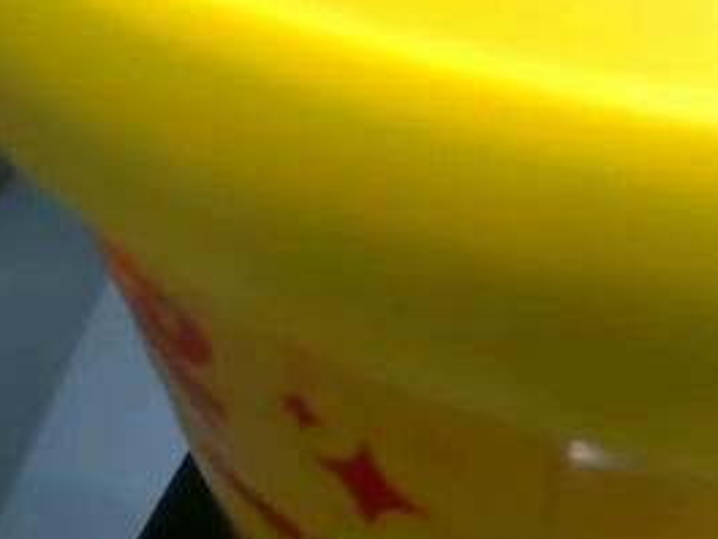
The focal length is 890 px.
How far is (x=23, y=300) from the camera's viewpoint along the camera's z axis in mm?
344

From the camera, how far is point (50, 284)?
35.3 cm

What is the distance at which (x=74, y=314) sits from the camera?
1.125 feet

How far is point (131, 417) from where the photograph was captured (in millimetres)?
312
